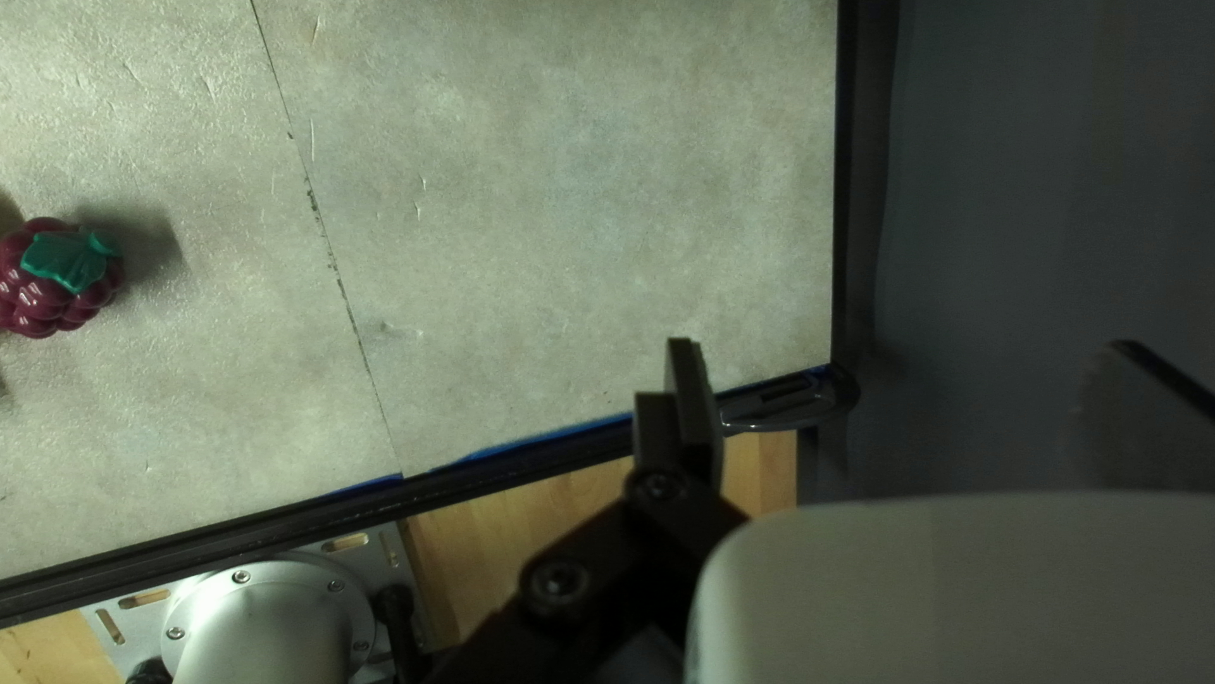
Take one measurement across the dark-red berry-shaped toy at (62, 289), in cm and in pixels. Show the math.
True span ~ 5.0 cm
Opposite edges: (62, 221), (62, 330)
Span in the image = 330 - 221 = 109 px
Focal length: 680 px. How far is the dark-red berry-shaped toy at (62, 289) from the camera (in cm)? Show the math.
Distance from the camera = focal length * true span / span in the image = 680 * 5.0 / 109 = 31.2 cm
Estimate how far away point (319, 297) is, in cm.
37.3
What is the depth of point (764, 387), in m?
0.472
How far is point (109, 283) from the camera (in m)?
0.314
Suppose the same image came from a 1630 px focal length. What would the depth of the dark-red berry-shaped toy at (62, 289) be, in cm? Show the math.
Distance from the camera = focal length * true span / span in the image = 1630 * 5.0 / 109 = 74.8 cm
